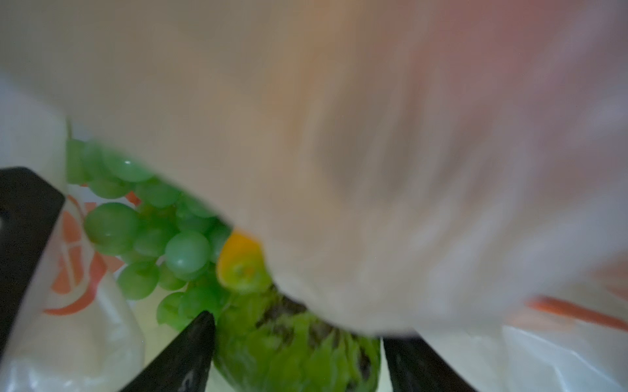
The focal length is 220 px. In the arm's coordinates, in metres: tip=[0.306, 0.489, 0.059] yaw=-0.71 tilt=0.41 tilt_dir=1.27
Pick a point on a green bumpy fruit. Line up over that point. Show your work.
Green bumpy fruit: at (292, 350)
Going straight down, the gripper lands at: (297, 321)
Error right in the picture ~ 0.002 m
Error up in the picture ~ 0.003 m
Picture right, in the arm's axes = (cos(yaw), sin(yaw)) = (cos(-0.71), sin(-0.71)) = (0.758, -0.652)
Picture up, in the arm's axes = (-sin(yaw), cos(yaw)) = (0.652, 0.758)
Move = error right * picture right + error up * picture up = 0.002 * (0.758, -0.652) + 0.003 * (0.652, 0.758) = (0.003, 0.001) m
New position = tip + move = (0.306, 0.489) + (0.003, 0.001) = (0.309, 0.490) m
Distance to move = sqrt(0.003**2 + 0.001**2) = 0.003 m
Lined up before the move (within 0.02 m)? 0.003 < 0.02, so yes
